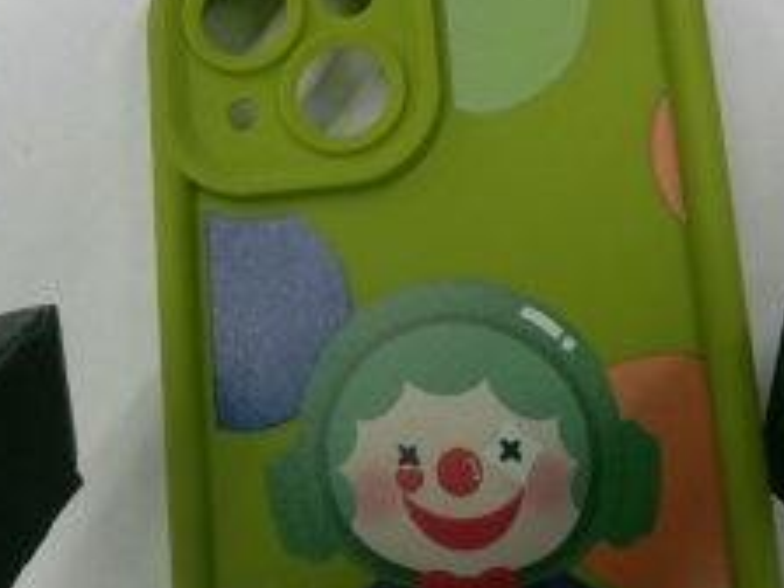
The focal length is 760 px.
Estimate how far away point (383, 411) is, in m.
0.102
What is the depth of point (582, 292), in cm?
10.0
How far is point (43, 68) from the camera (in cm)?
12.9
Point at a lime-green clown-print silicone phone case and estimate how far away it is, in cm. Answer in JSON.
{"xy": [474, 526], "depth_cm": 9.8}
